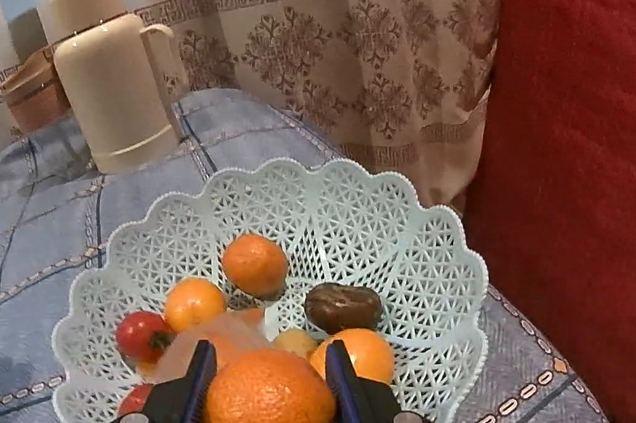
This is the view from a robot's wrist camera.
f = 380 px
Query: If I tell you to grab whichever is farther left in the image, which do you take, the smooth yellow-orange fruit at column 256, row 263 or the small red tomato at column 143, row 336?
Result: the small red tomato
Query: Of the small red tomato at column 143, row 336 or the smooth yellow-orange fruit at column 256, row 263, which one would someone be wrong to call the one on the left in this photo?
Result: the smooth yellow-orange fruit
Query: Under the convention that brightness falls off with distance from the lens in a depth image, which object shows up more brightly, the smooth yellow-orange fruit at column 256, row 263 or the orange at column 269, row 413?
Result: the orange
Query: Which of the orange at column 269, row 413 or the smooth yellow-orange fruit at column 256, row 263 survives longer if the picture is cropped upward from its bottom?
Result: the smooth yellow-orange fruit
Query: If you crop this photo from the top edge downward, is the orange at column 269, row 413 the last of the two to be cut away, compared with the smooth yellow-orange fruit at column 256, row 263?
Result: yes
